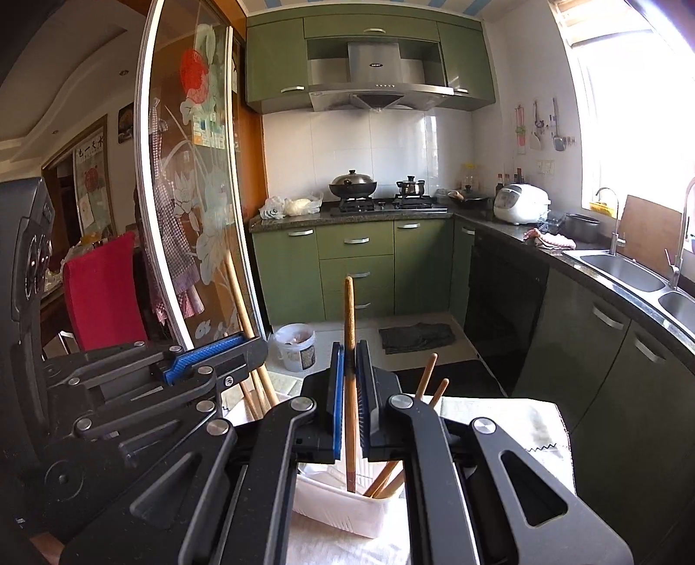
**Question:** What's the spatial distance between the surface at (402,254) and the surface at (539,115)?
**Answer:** 134 centimetres

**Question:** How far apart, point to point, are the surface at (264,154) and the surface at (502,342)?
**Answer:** 205 centimetres

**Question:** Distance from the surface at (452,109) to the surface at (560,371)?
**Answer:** 207 centimetres

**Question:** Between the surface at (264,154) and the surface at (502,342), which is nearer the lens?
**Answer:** the surface at (502,342)

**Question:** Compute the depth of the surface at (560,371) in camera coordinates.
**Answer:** 68 centimetres

